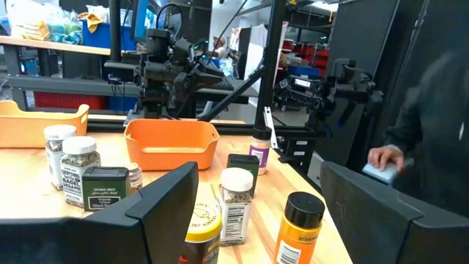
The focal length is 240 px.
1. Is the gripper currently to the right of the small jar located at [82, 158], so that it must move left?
Yes.
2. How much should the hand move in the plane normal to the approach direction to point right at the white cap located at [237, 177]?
1cm to the left and 11cm down.
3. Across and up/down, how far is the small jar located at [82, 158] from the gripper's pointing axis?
25cm to the left and 11cm down.
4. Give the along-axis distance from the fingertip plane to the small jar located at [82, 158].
24cm.
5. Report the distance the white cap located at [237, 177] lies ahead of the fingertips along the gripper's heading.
18cm.
